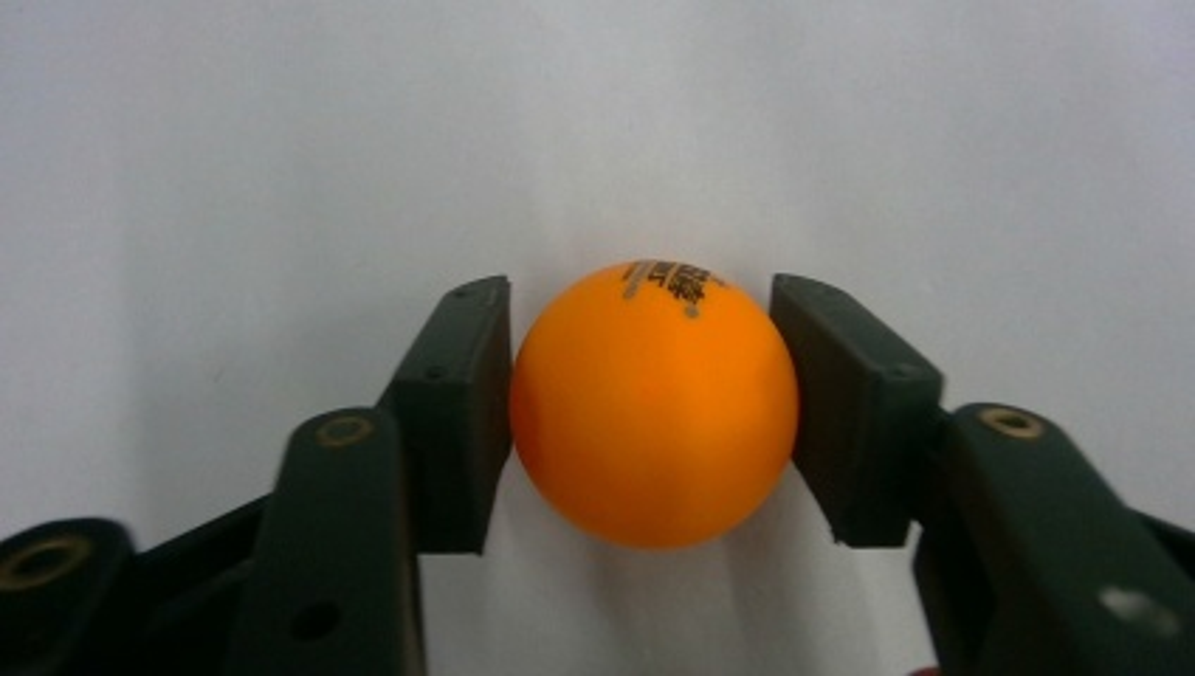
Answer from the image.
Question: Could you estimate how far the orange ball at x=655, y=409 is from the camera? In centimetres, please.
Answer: 7.6 centimetres

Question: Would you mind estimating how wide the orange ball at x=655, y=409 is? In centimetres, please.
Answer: 4.0 centimetres

